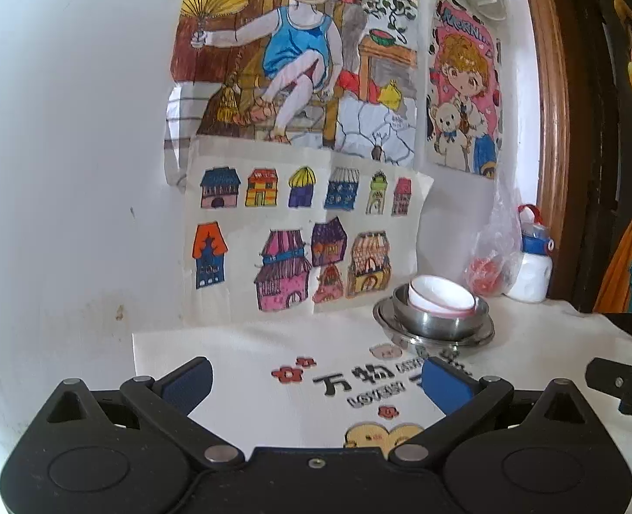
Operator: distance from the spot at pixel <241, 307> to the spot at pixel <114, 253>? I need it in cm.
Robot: Approximately 18 cm
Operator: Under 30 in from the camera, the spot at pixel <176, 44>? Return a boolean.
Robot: True
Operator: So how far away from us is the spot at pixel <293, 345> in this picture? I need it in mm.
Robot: Approximately 371 mm
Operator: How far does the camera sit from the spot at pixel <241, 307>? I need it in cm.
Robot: Approximately 41 cm
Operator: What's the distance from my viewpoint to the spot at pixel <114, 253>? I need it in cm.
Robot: Approximately 32 cm
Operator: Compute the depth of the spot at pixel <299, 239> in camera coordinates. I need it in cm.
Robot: Approximately 43 cm
